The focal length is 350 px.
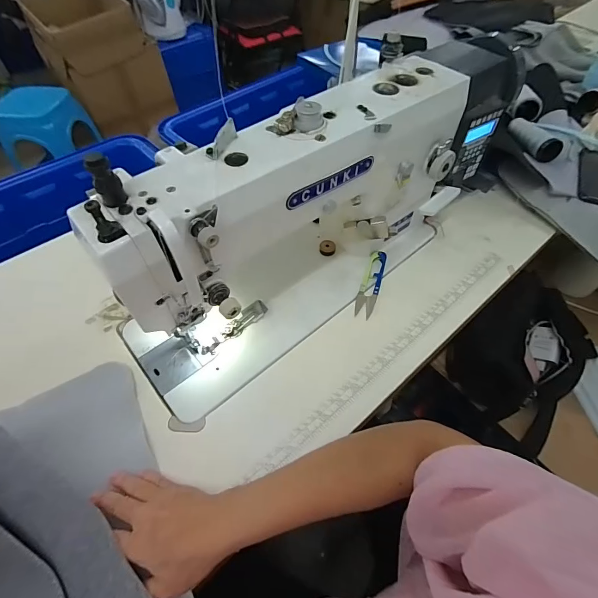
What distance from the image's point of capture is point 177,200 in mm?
279

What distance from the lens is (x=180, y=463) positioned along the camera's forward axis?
0.369 metres

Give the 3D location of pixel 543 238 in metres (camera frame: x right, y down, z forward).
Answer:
(0.383, -0.095, 0.543)

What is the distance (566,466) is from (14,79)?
2795 mm

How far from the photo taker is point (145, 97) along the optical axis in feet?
5.749

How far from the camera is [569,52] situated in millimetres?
775

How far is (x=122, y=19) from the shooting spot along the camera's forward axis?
58.24 inches

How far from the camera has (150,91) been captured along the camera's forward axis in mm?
1748

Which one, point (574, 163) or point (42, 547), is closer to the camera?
point (42, 547)

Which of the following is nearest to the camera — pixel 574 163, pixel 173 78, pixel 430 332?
pixel 430 332

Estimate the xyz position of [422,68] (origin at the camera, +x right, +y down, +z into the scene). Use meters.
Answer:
(0.148, -0.276, 0.416)

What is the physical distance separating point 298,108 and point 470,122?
247 millimetres

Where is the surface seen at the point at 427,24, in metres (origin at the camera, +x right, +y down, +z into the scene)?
(0.347, -0.740, 0.937)

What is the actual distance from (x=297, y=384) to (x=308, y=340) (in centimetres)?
5.7

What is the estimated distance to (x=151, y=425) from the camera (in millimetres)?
381

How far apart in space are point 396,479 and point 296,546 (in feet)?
2.310

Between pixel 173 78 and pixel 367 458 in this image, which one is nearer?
pixel 367 458

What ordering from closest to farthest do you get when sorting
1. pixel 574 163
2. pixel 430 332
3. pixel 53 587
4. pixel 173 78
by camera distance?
pixel 53 587
pixel 430 332
pixel 574 163
pixel 173 78

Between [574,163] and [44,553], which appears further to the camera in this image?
[574,163]

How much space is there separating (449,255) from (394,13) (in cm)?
87.0

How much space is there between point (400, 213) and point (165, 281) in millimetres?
361

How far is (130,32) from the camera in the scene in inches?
60.05

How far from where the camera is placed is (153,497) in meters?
0.316
